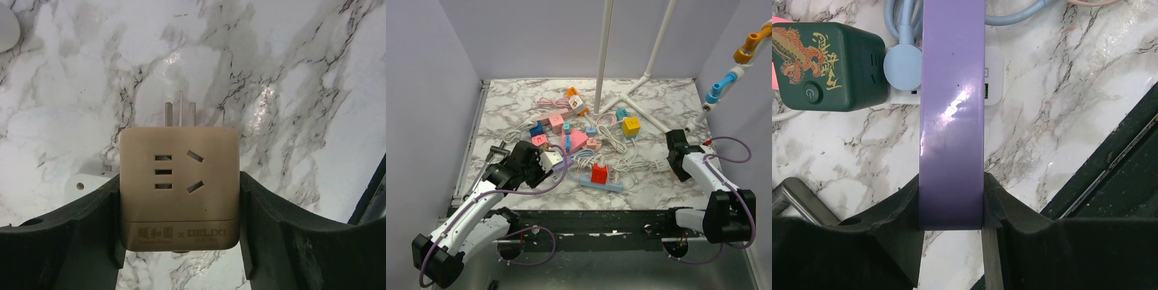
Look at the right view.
What's the depth to the point at (969,235)? ~11 in
What's the depth to the light blue round plug at pixel (903,63)? ~7 in
What's the depth to the point at (1113,182)? ~9 in
What's the depth to the lavender socket strip at pixel (952,109)? ~4 in
